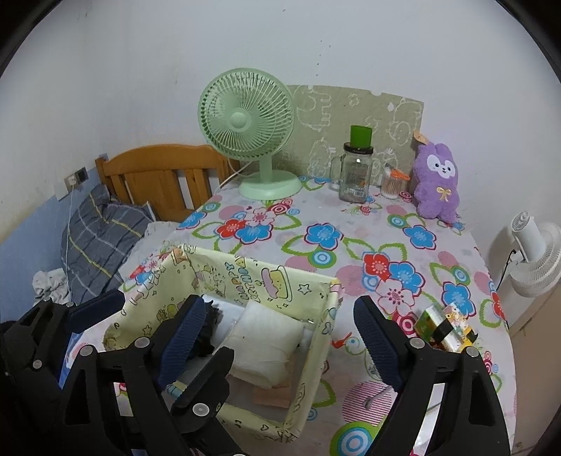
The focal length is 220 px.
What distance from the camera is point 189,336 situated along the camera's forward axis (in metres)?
0.089

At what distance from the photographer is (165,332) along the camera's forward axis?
78 mm

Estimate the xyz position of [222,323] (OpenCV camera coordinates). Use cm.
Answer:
(-7.5, 10.9, 26.3)

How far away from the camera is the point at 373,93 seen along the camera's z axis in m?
0.440

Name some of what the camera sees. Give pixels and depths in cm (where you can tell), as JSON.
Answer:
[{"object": "white fan", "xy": [536, 256]}, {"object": "green-yellow packet", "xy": [445, 327], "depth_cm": 18.3}, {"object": "purple plush", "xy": [436, 179], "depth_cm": 41.7}, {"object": "pale yellow cartoon-print bin", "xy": [315, 354], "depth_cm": 14.8}, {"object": "folded white cloth", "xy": [263, 340], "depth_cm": 20.4}]

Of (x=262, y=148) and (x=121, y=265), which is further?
(x=121, y=265)

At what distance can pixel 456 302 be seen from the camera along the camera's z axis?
0.258 m

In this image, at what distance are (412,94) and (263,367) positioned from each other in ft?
2.203

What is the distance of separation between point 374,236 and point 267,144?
0.966 feet

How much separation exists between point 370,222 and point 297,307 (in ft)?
0.980

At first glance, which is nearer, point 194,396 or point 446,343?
point 194,396

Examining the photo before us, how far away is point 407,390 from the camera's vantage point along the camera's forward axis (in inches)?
1.89

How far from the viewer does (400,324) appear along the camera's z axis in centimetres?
25.1

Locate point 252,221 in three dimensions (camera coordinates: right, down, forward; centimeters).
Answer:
(-5.7, -4.1, 46.6)

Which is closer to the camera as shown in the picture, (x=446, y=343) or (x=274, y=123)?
(x=446, y=343)

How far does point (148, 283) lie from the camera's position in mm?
204

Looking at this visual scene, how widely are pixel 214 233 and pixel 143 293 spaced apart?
9.99 inches

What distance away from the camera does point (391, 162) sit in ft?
1.780
